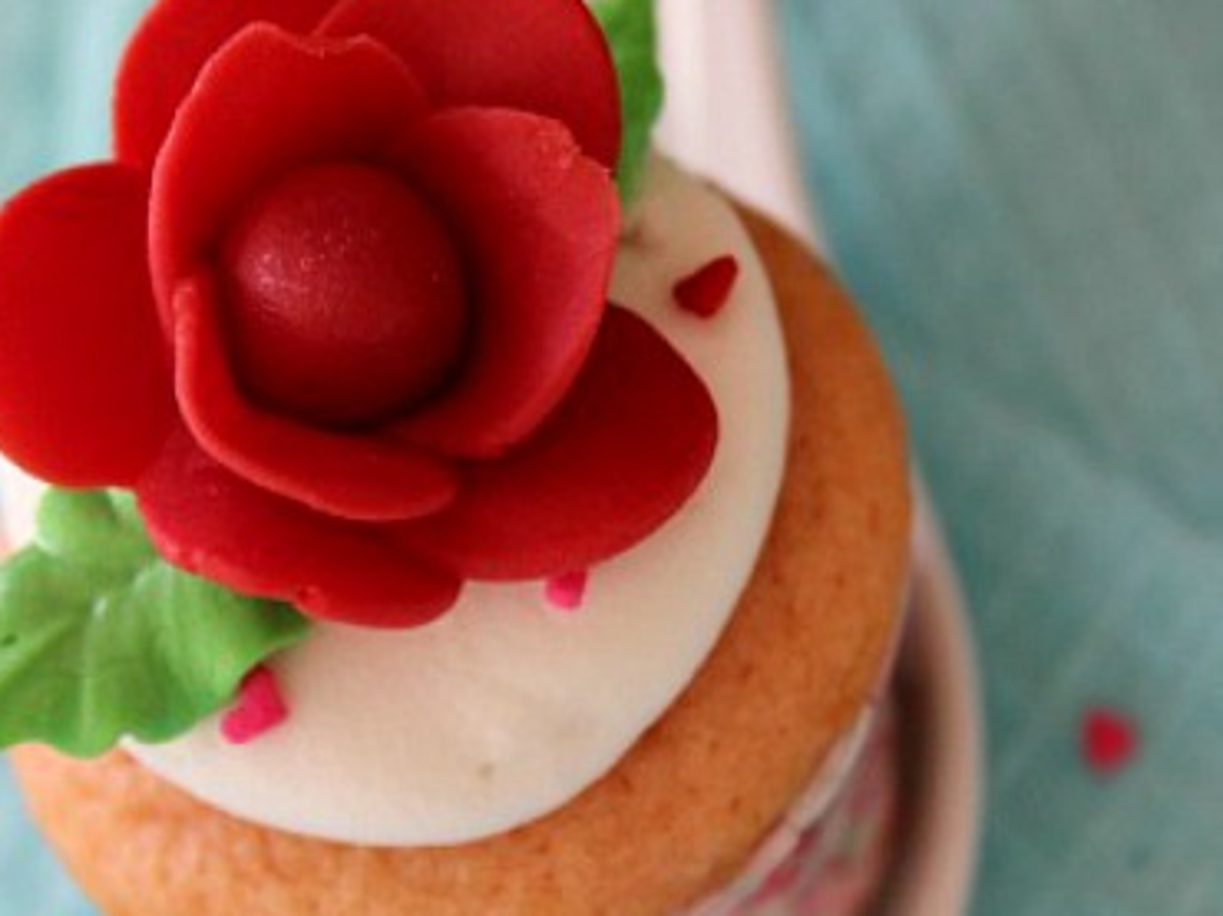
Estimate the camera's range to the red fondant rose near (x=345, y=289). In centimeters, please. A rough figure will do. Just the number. 15
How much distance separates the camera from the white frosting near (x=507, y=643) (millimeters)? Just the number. 160
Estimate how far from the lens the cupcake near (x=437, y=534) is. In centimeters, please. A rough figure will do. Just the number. 15
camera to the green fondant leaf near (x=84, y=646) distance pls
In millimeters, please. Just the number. 156
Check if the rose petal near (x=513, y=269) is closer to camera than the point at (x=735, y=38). Yes
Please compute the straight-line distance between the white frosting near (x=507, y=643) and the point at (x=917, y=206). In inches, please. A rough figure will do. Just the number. 3
